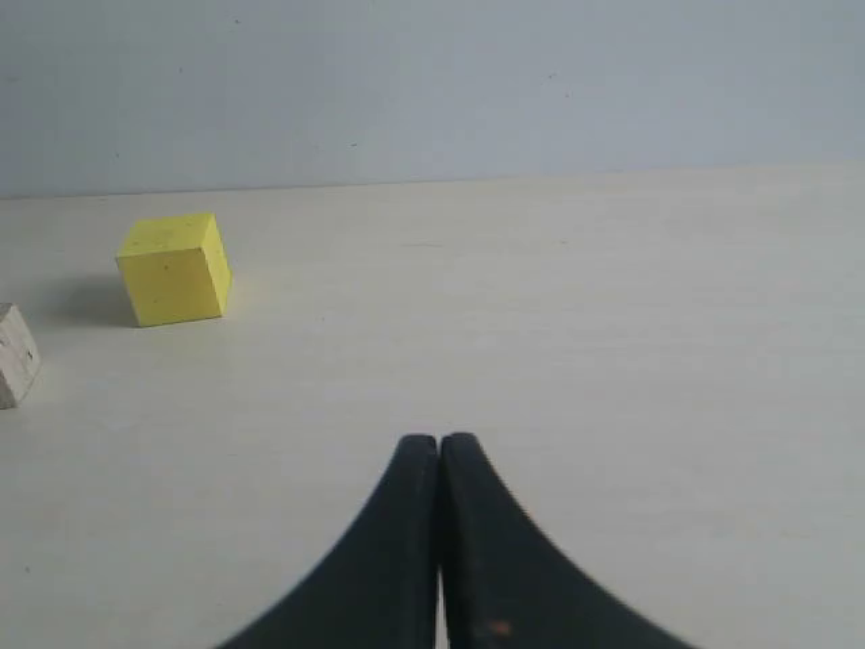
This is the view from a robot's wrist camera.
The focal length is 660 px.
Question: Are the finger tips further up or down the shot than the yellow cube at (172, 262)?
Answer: Down.

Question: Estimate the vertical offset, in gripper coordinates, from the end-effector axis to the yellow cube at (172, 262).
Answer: 68 mm down.

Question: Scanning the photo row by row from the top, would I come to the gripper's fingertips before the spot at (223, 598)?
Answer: Yes.

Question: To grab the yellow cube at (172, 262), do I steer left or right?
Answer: Left.

